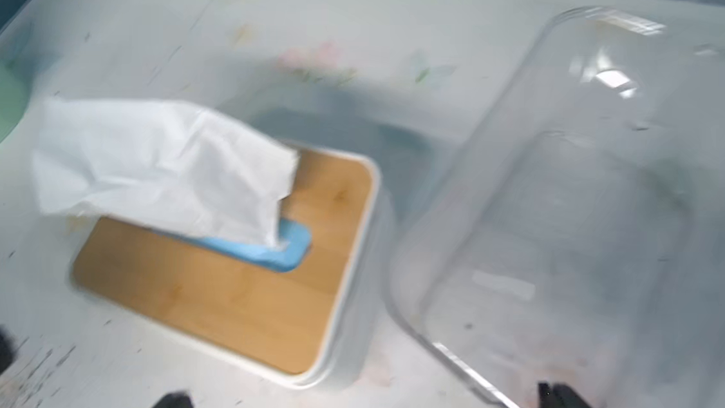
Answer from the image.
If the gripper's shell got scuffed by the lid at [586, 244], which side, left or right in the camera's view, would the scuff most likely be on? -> right
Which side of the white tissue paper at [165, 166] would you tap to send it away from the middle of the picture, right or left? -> right
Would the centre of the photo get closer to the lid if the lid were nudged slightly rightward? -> no
